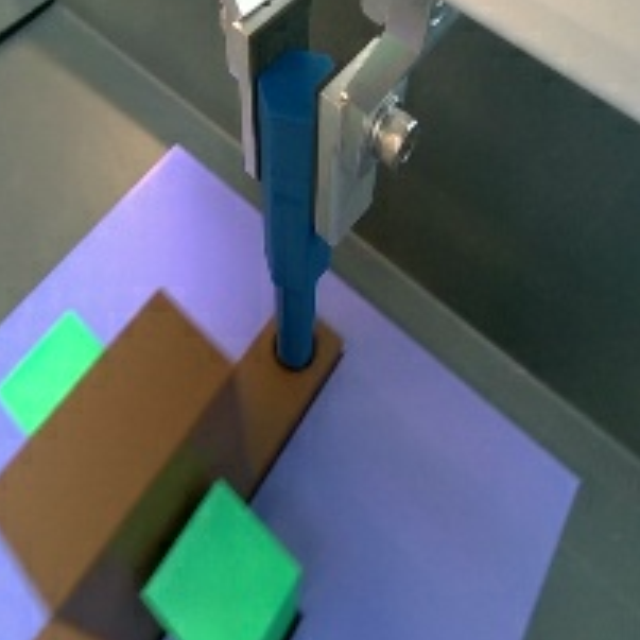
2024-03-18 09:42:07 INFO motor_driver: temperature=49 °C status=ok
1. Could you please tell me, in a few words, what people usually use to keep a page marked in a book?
A bookmark
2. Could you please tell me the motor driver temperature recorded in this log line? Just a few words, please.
49 °C
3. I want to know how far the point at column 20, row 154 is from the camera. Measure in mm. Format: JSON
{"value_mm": 331}
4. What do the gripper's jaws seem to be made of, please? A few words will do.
Silvery metal
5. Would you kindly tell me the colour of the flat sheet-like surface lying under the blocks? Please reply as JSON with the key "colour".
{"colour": "purple"}
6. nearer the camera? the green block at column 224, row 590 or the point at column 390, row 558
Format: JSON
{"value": "green block at column 224, row 590"}
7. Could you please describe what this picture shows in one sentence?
A metal gripper holds a blue peg with its narrow end in a hole in a brown block, with green pieces and a flat purple surface around it.
